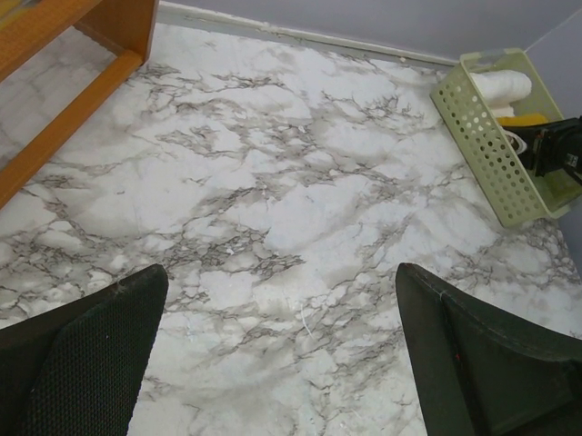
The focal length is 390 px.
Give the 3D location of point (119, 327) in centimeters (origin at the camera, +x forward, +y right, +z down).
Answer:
(10.8, -4.7, 3.0)

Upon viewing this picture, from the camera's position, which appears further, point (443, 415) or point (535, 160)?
point (535, 160)

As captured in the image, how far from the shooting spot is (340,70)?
0.612 metres

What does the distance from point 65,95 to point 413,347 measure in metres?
0.433

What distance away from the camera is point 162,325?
0.378 metres

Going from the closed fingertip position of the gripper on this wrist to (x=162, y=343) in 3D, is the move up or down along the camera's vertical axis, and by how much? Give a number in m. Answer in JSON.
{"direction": "down", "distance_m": 0.099}

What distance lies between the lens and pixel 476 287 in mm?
575

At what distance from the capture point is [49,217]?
37.0 cm

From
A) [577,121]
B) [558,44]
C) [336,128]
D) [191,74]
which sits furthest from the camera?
[558,44]

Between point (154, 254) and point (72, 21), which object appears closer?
point (72, 21)

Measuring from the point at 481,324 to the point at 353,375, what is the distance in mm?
392

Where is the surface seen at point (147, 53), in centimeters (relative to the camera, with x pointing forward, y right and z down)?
(44.1, -15.9, -18.3)

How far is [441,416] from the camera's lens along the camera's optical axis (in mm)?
104

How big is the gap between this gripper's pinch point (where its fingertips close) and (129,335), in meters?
0.057

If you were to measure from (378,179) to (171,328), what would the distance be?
0.345 metres

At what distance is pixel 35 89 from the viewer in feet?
1.324

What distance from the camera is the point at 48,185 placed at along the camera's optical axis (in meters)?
0.379

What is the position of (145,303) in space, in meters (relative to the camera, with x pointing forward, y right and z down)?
(0.128, -0.047, 0.028)

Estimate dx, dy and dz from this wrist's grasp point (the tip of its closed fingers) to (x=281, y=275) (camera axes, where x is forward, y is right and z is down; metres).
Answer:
(0.300, -0.007, 0.045)

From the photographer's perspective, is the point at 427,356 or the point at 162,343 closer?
the point at 427,356

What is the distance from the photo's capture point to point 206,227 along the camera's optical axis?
43.2 cm

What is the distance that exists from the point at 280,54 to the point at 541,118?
0.491 metres

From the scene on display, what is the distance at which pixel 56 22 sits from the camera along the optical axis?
270 mm

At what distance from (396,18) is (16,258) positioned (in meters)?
0.617

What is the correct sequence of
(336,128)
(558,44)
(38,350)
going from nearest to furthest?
(38,350) < (336,128) < (558,44)

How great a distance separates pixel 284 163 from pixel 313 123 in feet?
0.284

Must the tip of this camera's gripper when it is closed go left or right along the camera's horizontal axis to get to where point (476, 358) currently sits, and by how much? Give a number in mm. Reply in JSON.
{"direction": "right", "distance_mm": 44}
